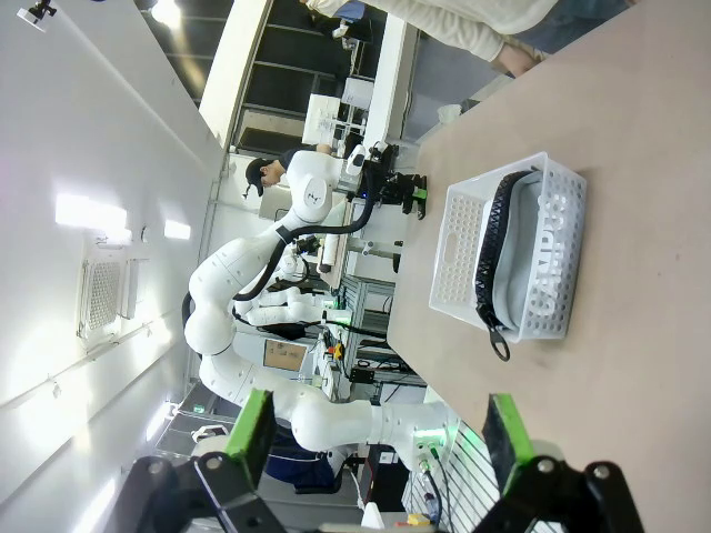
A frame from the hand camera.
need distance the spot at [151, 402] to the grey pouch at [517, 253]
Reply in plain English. Straight line: 4.55 metres.
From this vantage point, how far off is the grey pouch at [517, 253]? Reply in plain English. Estimated at 0.44 metres.
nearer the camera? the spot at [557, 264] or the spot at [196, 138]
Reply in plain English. Going with the spot at [557, 264].
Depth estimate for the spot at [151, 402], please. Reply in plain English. I'd estimate 3.96 metres.
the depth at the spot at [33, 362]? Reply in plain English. Roughly 1.72 metres from the viewpoint.
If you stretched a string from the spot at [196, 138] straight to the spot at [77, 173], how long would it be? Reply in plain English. Estimated: 2.25 metres.
